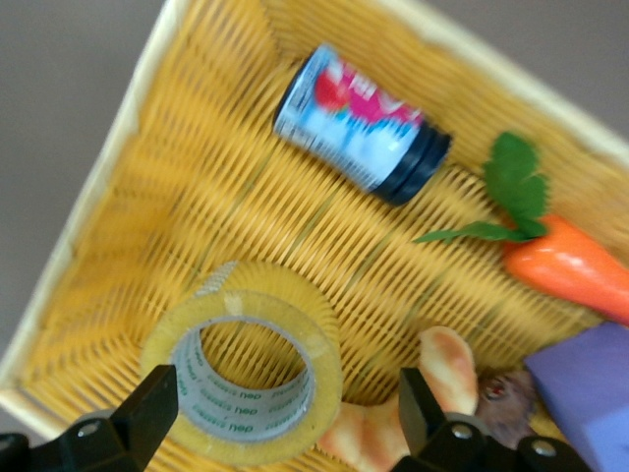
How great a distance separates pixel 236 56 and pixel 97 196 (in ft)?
0.321

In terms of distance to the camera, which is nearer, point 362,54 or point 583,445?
point 362,54

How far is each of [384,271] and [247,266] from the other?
0.288 ft

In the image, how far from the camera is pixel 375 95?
18.0cm

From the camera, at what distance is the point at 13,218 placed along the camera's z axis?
24.2cm

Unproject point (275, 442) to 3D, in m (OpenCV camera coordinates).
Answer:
(-0.024, 0.119, 0.219)

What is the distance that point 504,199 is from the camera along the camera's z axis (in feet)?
0.701

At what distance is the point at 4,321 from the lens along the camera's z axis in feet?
0.844

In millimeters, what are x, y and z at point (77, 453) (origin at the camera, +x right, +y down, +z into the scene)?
(-61, 55, 96)

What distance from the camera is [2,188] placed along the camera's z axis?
238 mm

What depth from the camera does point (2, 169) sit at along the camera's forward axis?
0.235 meters

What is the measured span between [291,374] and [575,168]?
20.7cm

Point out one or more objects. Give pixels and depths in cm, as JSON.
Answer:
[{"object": "tape", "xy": [326, 367], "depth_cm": 20.4}, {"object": "yellow wicker tray", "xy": [119, 188], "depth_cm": 18.7}, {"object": "striped croissant toy", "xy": [447, 367], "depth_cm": 23.0}]

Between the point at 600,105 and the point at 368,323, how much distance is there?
0.633 feet

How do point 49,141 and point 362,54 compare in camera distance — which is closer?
point 362,54

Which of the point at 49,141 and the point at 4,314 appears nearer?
the point at 49,141

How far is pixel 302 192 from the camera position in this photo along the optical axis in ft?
0.763

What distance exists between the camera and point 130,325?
0.842ft
